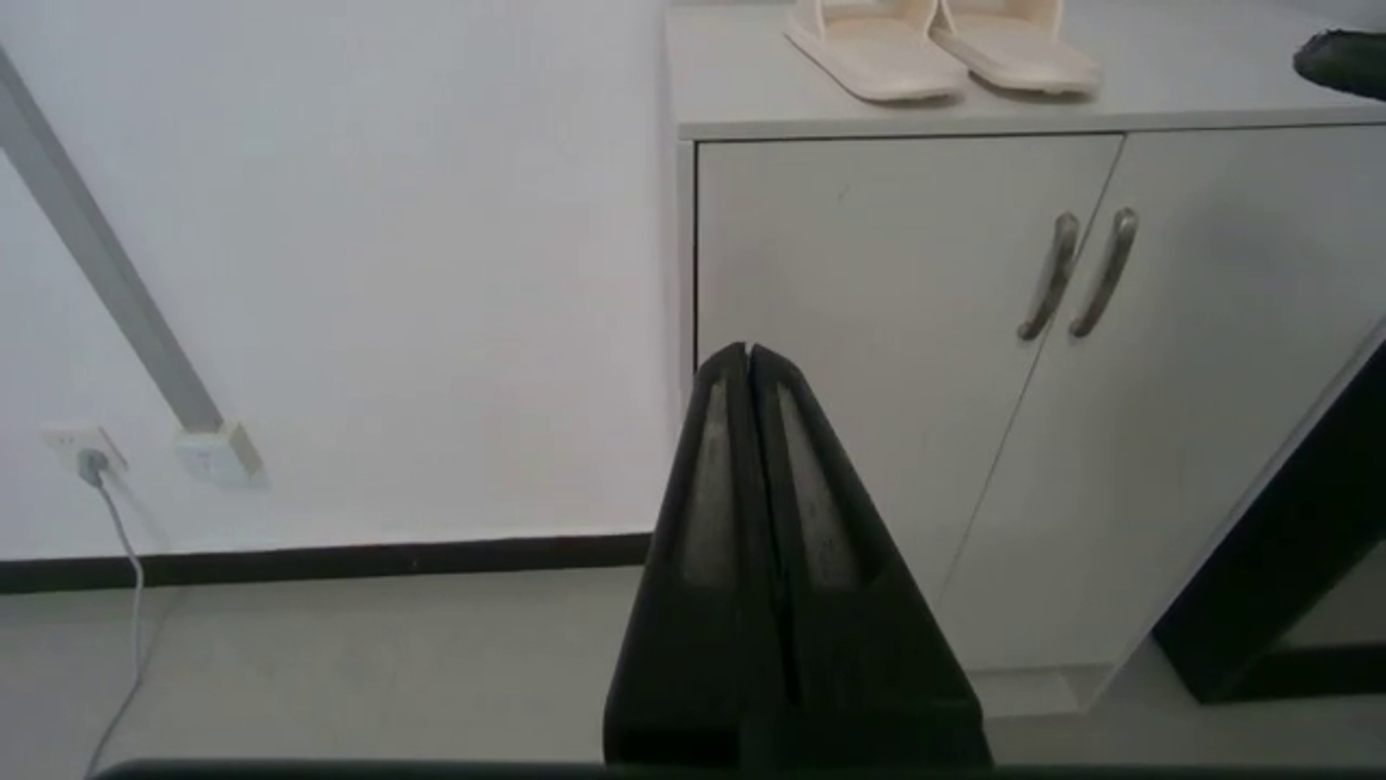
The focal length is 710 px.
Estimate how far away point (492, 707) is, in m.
0.86
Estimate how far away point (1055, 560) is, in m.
0.65
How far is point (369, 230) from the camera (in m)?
0.67
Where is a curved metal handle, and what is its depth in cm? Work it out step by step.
Location: (1066, 226)
Endpoints: (1032, 338), (1074, 217)
Apparent size = √((1074 − 1032)² + (338 − 217)²) = 128 px
Real size ≈ 8.2 cm
Depth = focal length × real size / apparent size = 710 × 8.2 / 128 = 45.5 cm
